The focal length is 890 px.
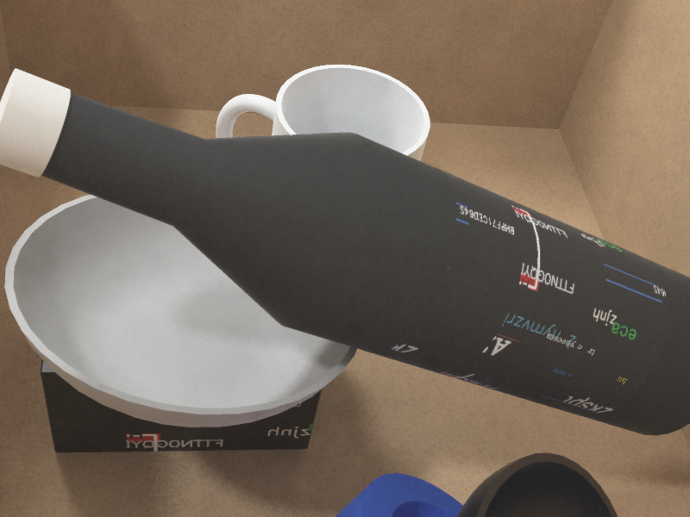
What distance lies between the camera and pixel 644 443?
48.1 cm

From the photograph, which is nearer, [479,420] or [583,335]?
[583,335]

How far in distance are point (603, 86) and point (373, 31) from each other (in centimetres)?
15.8

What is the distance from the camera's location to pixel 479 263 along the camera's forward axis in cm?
31.6

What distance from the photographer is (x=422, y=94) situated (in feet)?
2.05

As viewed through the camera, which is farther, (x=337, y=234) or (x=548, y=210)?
(x=548, y=210)

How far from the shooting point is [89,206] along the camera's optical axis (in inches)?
15.38

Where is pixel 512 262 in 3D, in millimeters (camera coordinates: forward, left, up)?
(324, -61, -1)

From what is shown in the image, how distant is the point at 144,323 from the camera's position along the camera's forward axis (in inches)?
15.14

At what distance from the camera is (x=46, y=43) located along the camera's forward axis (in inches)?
22.14

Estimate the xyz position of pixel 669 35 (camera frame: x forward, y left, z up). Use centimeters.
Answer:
(51.3, -18.8, 12.9)

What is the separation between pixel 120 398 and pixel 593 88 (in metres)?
0.42

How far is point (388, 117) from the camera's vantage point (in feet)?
1.72

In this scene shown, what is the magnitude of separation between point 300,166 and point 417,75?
0.33 meters

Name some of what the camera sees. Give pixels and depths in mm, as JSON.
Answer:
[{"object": "bowl", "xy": [155, 322], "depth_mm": 387}, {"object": "bottle", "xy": [385, 254], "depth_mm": 299}]

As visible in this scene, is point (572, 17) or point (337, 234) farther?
point (572, 17)

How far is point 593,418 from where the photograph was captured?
1.267ft
